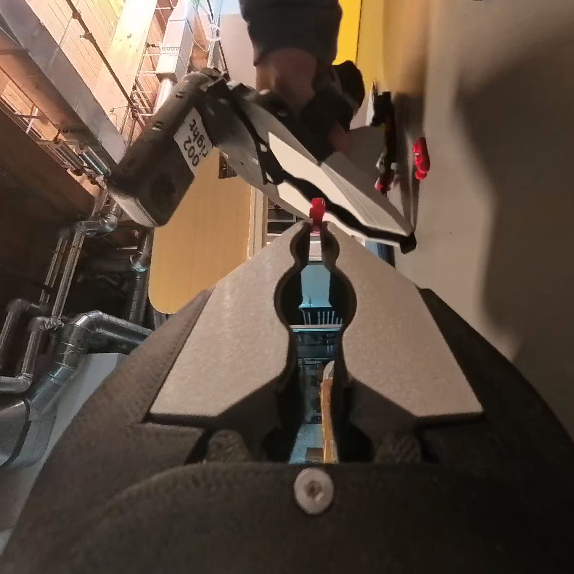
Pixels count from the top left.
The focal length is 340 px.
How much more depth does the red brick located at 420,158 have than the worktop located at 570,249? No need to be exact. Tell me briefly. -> The red brick located at 420,158 sits 9 centimetres further back.
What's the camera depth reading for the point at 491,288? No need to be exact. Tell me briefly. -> 11 centimetres or so.
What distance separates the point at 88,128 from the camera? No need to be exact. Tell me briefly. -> Depth: 282 centimetres.
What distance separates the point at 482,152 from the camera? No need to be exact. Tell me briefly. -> Approximately 11 centimetres.
